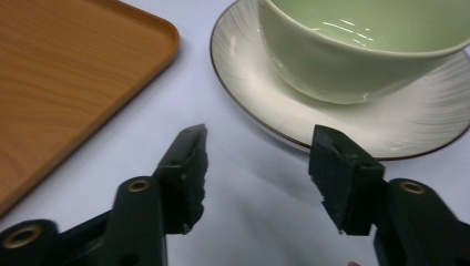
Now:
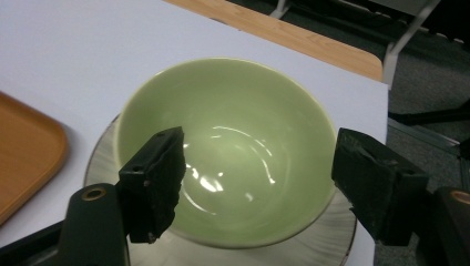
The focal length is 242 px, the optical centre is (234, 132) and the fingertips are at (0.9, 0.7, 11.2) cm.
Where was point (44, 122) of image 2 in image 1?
[157, 25]
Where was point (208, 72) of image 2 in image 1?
out of view
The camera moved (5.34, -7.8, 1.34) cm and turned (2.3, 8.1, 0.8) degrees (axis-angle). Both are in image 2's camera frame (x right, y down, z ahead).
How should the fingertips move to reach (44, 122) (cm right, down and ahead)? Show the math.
Match in image 1: (157, 25)
Lens distortion: small
Corrected for the turn = (157, 25) rotated by (-2.3, -8.1, -0.8) degrees = (117, 32)
Shift in y = 32 - 122 = -90 px
Pixels from centre = 32 - 132 = -100 px
Depth = (focal length * move down - pixels from centre * move ahead) / shift = (242 * (-7.8) - (-100) * 1.34) / (-90) = (-1887.6 - (-134)) / (-90) = -1753.6 / (-90) = 19.5 cm
Right of the camera ≈ -15.5 cm
Down from the camera ≈ -0.8 cm
From the fingertips = (right, down, depth) - fingertips = (-15.5, -0.8, 19.5) - (0.9, 0.7, 11.2) = (-16.4, -1.5, 8.3) cm
Would closing now pinch that exact spot? no
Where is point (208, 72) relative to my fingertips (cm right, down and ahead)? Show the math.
Match in image 1: out of view, so can't triangulate
Depth ≈ 16.8 cm
Right of the camera = (x - centre x) * depth / focal length = (208 - 234) * 16.8 / 242 = -1.8 cm
Down from the camera = (y - centre y) * depth / focal length = (72 - 132) * 16.8 / 242 = -4.2 cm
From the fingertips = (right, down, depth) - fingertips = (-1.8, -4.2, 16.8) - (0.9, 0.7, 11.2) = (-2.7, -4.9, 5.6) cm
Would closing now pinch that exact spot? no
